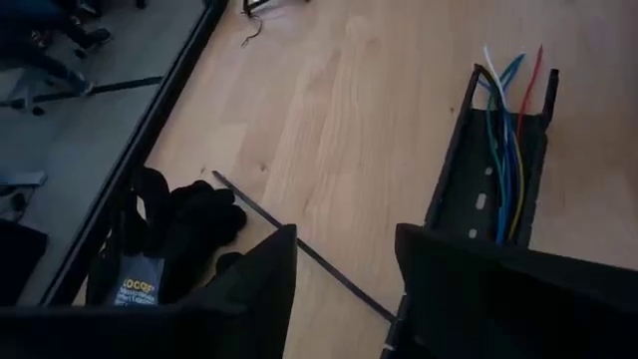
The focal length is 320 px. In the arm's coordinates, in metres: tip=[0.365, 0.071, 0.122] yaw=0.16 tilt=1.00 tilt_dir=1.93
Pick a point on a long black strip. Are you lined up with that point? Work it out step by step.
Long black strip: at (329, 267)
Where the gripper would land, going straight down: (397, 318)
Gap right in the image ≈ -0.043 m
Gap up in the image ≈ 0.038 m
Image right, in the arm's axes = (cos(yaw), sin(yaw)) = (cos(0.16), sin(0.16)) = (0.987, 0.159)
Image up, in the arm's axes = (-sin(yaw), cos(yaw)) = (-0.159, 0.987)
Move = gap right × image right + gap up × image up = -0.043 × (0.987, 0.159) + 0.038 × (-0.159, 0.987) = (-0.048, 0.031) m
Target = tip + move = (0.365, 0.071) + (-0.048, 0.031) = (0.317, 0.102) m
Length of the move = √((-0.048)² + 0.031²) = 0.057 m
Lined up (within 0.02 m)? 0.057 ≥ 0.02, so no
